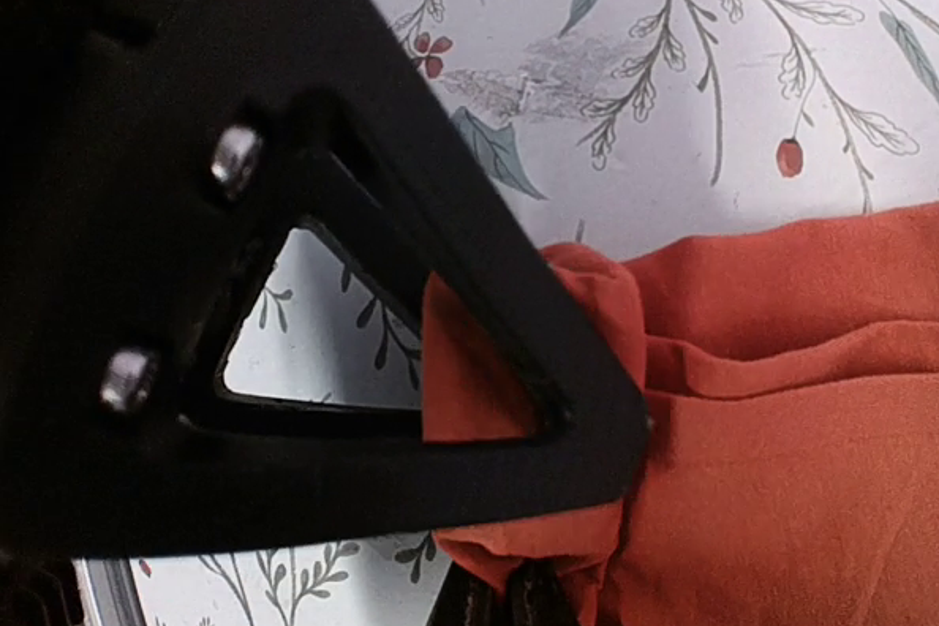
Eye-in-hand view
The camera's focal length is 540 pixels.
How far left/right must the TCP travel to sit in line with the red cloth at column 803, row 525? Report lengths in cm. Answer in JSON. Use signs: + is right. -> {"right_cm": 4.9}
